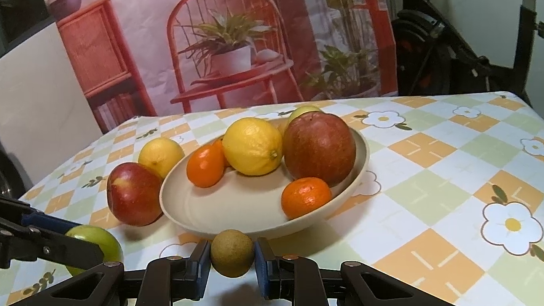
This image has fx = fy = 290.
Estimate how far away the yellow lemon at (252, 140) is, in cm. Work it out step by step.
Actual size ≈ 5.4 cm
Edges: (252, 117), (252, 175)
Apparent size = 175 - 117 = 58 px
Depth = focal length × actual size / apparent size = 290 × 5.4 / 58 = 27.0 cm
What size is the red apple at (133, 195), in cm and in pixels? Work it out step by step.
Actual size ≈ 6.1 cm
Edges: (133, 225), (134, 162)
Apparent size = √((134 - 133)² + (225 - 162)²) = 63 px
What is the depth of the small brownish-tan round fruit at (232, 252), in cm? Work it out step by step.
Actual size ≈ 2.3 cm
Edges: (232, 229), (232, 277)
Apparent size = 277 - 229 = 48 px
Depth = focal length × actual size / apparent size = 290 × 2.3 / 48 = 13.9 cm
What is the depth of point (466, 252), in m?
0.130
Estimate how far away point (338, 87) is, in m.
1.044
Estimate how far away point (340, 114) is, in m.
0.364
